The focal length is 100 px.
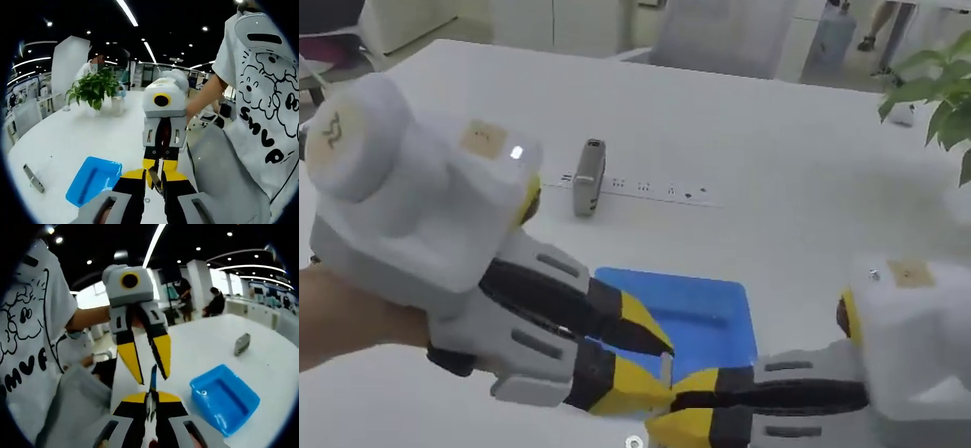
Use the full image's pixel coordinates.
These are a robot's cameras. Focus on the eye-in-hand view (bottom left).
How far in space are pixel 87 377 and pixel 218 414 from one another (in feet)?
1.248

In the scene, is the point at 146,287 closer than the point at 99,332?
Yes

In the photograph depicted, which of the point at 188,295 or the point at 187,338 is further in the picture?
the point at 188,295

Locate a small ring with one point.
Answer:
(203,392)

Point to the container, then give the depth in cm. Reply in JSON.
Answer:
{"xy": [224, 403], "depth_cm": 16.3}

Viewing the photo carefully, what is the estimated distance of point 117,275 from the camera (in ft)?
0.371

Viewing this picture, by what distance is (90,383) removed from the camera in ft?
0.835

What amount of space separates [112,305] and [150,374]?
0.895 feet

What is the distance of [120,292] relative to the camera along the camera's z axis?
0.428 feet

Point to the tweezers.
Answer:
(153, 376)

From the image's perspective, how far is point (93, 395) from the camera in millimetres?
245

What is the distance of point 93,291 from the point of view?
3.099 m

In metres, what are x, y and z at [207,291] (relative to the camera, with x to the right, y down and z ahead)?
(2.183, -2.000, 2.952)

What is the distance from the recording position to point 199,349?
15.96 inches

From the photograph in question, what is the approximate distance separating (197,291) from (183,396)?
4.012 m

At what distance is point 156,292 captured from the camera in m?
3.837

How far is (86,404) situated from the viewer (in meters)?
0.213

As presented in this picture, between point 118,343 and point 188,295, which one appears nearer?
point 118,343

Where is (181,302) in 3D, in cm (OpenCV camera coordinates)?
(72.4, -97.8, 214.6)

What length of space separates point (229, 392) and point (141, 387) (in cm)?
26.9
